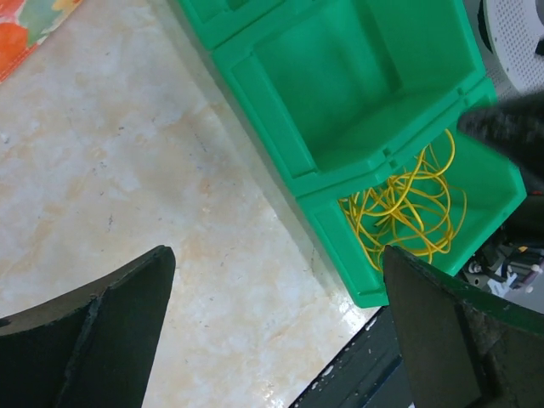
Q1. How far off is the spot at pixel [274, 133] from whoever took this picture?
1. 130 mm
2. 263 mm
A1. 2. 263 mm

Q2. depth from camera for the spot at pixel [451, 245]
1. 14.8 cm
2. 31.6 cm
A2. 2. 31.6 cm

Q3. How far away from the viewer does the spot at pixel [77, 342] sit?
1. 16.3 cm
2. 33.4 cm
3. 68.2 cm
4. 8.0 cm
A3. 4. 8.0 cm

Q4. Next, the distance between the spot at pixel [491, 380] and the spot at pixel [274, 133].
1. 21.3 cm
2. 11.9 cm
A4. 1. 21.3 cm

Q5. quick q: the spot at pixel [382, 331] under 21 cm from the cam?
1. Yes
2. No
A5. 2. No

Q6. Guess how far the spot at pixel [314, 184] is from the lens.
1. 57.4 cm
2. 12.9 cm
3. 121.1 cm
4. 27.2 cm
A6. 4. 27.2 cm

